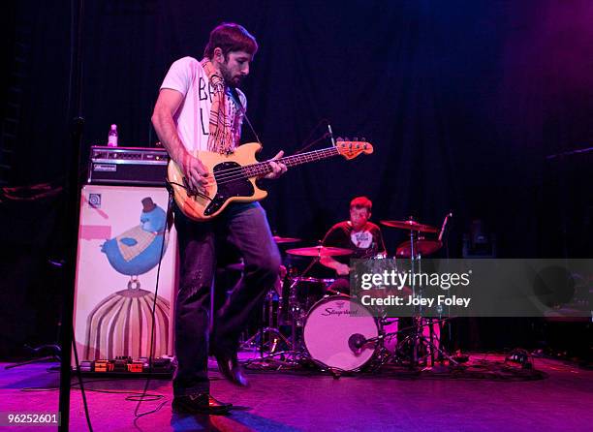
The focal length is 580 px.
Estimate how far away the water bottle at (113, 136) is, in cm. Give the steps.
Edges: (113, 123), (112, 147)
Real span ~ 21.1 cm
Apparent span = sqrt((113 - 112)**2 + (147 - 123)**2) = 24 px
Distance = focal length * real span / apparent span = 580 * 21.1 / 24 = 509.9 cm
